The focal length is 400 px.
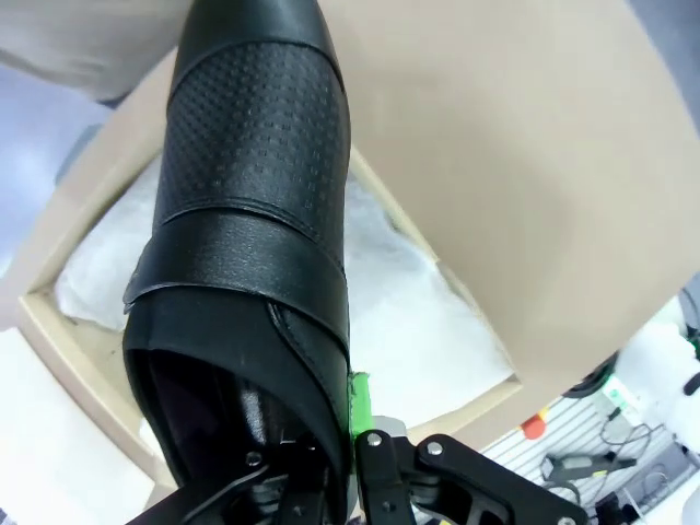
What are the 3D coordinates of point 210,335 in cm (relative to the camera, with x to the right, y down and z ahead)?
(-2.8, 1.3, 8.2)

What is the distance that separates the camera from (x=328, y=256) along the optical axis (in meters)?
0.110

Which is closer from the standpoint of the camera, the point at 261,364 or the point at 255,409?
the point at 261,364

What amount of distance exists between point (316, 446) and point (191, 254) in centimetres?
5.8

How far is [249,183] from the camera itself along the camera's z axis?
10.1cm

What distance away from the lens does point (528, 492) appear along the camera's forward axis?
0.250ft

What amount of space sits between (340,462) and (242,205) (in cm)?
6.9

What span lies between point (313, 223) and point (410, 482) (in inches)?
2.91

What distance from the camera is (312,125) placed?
113 millimetres

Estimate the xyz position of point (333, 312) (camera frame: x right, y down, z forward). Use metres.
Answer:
(-0.002, 0.009, 0.103)

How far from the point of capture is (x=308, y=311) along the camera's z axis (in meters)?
0.094

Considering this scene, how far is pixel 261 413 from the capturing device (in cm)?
11.8

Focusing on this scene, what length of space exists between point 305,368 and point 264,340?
12 mm

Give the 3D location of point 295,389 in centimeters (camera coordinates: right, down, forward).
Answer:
(-1.0, 2.6, 8.7)

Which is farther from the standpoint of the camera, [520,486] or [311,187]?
[311,187]

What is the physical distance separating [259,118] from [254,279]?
0.156 ft

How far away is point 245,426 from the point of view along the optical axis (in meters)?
0.118

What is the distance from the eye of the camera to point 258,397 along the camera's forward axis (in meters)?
0.118

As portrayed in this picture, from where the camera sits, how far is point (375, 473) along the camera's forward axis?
0.085 metres

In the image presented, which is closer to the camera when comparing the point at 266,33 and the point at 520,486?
the point at 520,486

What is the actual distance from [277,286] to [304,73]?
68 mm
